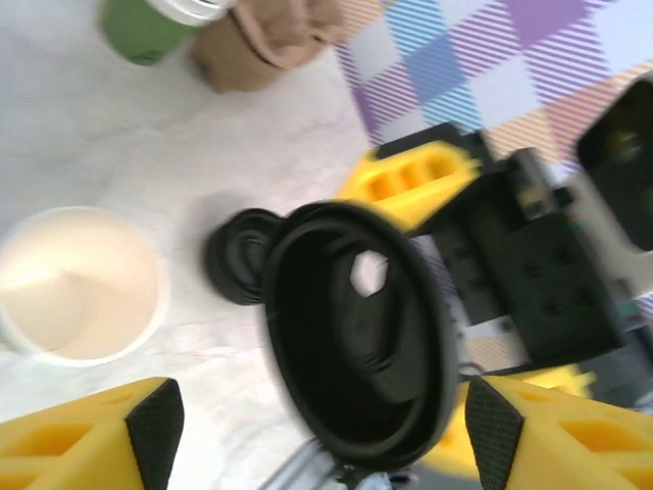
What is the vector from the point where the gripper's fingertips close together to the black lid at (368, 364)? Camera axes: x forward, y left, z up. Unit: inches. 1.7, -0.6, -0.2
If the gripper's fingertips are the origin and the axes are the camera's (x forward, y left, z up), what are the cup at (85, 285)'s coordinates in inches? 8.8, 7.4, 0.2
